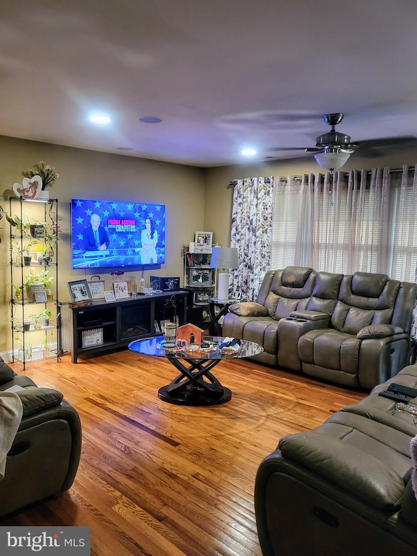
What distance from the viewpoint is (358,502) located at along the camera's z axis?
151 centimetres

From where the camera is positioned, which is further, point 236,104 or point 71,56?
point 236,104

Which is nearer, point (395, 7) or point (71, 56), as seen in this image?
point (395, 7)

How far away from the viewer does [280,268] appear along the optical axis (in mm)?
5887

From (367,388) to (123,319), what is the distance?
297cm

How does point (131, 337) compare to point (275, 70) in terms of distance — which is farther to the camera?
point (131, 337)

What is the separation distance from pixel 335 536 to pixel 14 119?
3.93 m

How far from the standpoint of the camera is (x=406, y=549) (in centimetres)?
139

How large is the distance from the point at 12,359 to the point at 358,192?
4.36 metres

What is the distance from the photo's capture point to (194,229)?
679 cm

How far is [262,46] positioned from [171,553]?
8.26ft

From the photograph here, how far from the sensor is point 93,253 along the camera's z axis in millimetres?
5316

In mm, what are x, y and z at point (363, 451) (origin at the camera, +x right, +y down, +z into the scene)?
(626, 701, 1726)

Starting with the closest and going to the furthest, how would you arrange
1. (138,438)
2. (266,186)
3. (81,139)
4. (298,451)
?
(298,451) < (138,438) < (81,139) < (266,186)

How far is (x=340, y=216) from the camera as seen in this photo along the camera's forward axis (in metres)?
5.16

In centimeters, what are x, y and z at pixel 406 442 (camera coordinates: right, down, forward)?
(94, 78, 202)

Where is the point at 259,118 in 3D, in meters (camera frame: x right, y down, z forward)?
(0.44, -1.37, 3.66)

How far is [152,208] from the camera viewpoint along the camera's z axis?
5941 mm

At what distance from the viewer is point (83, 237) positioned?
519 centimetres

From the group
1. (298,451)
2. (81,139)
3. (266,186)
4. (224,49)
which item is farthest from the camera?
(266,186)

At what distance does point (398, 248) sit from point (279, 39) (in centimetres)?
323

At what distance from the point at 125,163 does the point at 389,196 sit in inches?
131

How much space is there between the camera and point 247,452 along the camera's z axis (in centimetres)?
288
